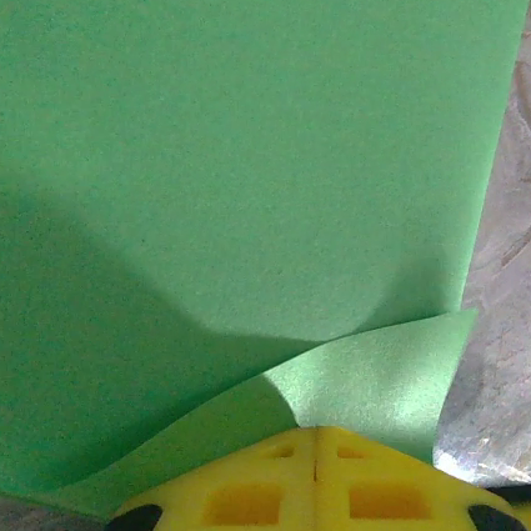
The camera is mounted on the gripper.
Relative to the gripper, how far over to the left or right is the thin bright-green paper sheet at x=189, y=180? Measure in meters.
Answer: Left 0.015 meters
